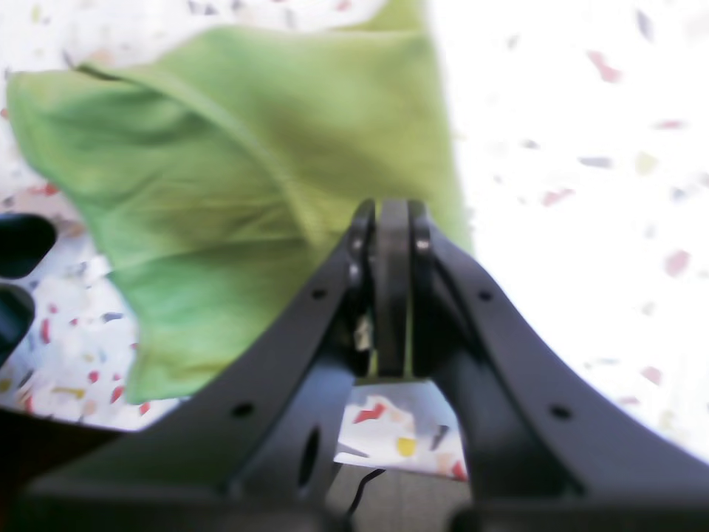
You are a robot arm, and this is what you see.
**From where this photo was taken, how far away is the spot at (x=457, y=315) in m?**
around 0.080 m

**From where this photo was taken, how far away is the spot at (x=298, y=408) in m?**
around 0.064 m

**From where this photo was taken, how far away is the spot at (x=617, y=49) in m?**
around 0.166 m

**From where this photo was taken, how far away is the spot at (x=498, y=420) in m?**
around 0.064 m

**From where this photo was taken, how far away is the spot at (x=666, y=297) in m?**
around 0.181 m

**From where this photo was taken, how far away is the spot at (x=501, y=236) in m?**
around 0.201 m

